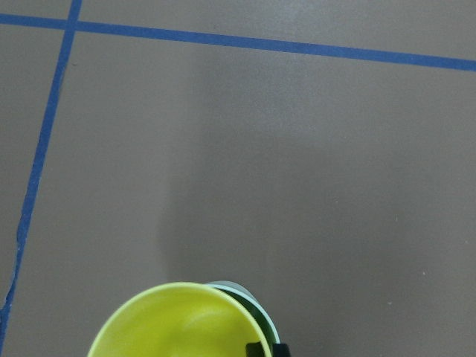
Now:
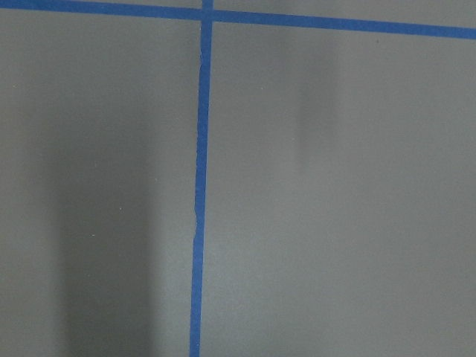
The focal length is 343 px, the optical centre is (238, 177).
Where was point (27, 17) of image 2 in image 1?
[335, 64]
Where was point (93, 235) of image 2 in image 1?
[387, 301]
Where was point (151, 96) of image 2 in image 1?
[460, 148]
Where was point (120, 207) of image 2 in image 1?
[422, 271]
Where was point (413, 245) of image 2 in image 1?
out of view
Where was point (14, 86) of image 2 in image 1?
[315, 129]
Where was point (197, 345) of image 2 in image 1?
out of view
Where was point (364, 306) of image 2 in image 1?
out of view
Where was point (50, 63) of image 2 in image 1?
[354, 109]
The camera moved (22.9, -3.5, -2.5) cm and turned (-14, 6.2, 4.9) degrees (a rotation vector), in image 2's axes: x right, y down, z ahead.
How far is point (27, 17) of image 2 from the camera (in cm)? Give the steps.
Match in image 1: (335, 64)
Lens distortion: small
Without the rotation = (335, 64) rotated by (14, -6.2, -4.9) degrees = (291, -42)
Parallax in x = 291 − 27 = 264 px
Pixels from centre = 291 − 238 = 53 px
Depth = (focal length × move right − pixels from centre × move ahead) ÷ parallax = (343 × 22.9 − 53 × (-2.5)) ÷ 264 = (7854.7 − (-132.5)) ÷ 264 = 7987.2 ÷ 264 = 30.3 cm
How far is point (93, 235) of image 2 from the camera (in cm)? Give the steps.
Match in image 1: (387, 301)
Lens distortion: small
Without the rotation = (387, 301) rotated by (14, -6.2, -4.9) degrees = (344, 199)
Parallax in x = 344 − 93 = 251 px
Pixels from centre = 344 − 238 = 106 px
Depth = (focal length × move right − pixels from centre × move ahead) ÷ parallax = (343 × 22.9 − 106 × (-2.5)) ÷ 251 = (7854.7 − (-265)) ÷ 251 = 8119.7 ÷ 251 = 32.3 cm
